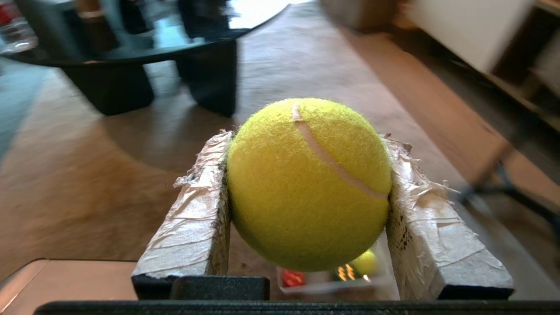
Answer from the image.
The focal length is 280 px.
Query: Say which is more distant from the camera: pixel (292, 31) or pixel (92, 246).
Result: pixel (292, 31)
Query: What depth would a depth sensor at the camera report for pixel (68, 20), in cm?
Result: around 74.1 centimeters
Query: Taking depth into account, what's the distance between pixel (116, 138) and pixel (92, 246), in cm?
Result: around 44.0 centimeters
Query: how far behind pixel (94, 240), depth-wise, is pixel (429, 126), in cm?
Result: around 33.4 centimeters
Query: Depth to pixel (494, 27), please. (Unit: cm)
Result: around 109.1 centimeters
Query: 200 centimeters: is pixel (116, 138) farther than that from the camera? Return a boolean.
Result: false
